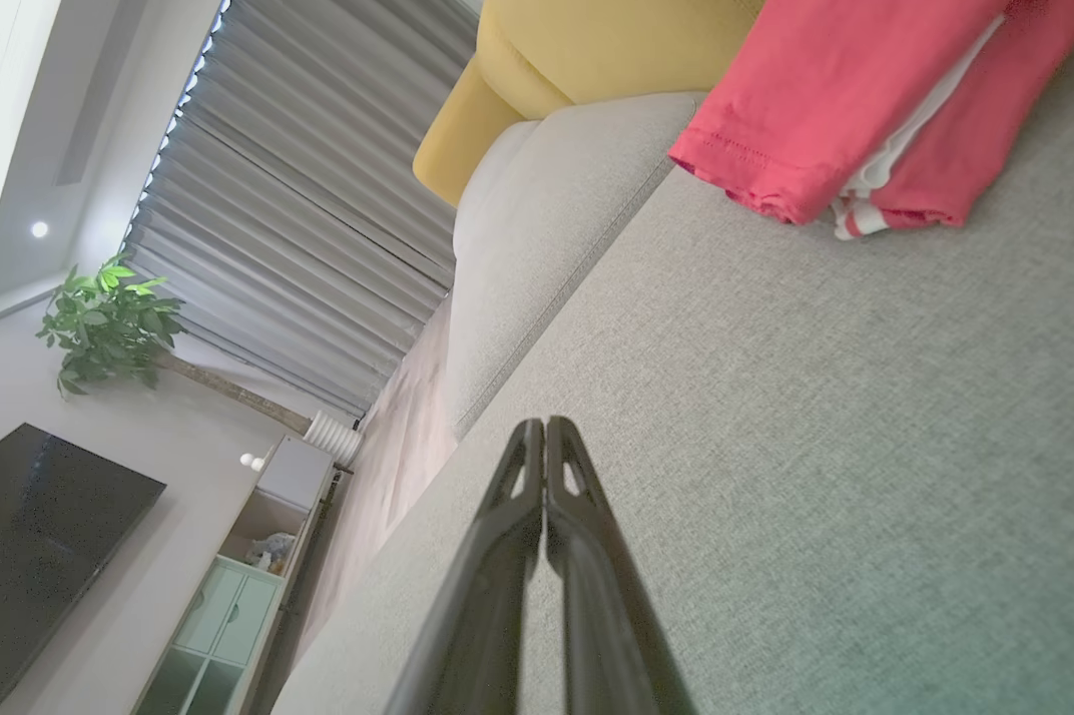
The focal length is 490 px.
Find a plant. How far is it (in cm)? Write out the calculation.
Location: (103, 319)
Endpoints: (103, 263), (114, 379)
Size in pixels = sqrt((114 - 103)^2 + (379 - 263)^2) = 117 px
Physical size: about 68.7 cm
Distance = focal length * physical size / size in pixels = 490 * 68.7 / 117 = 287.7 cm
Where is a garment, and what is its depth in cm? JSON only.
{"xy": [830, 85], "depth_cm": 19.8}
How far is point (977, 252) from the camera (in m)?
0.15
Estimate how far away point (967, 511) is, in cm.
12.0
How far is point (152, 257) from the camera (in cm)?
341.1
